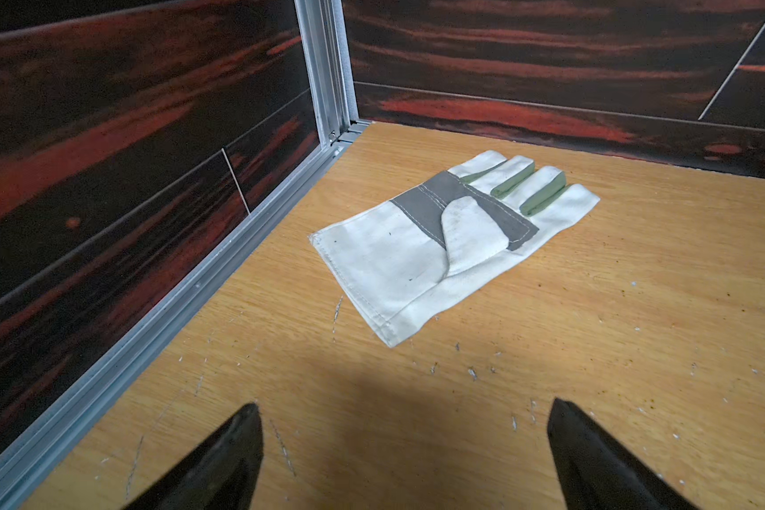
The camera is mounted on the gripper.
- If the gripper were to line up with the white-and-grey work glove near column 426, row 250, would it shift left or right?
- Right
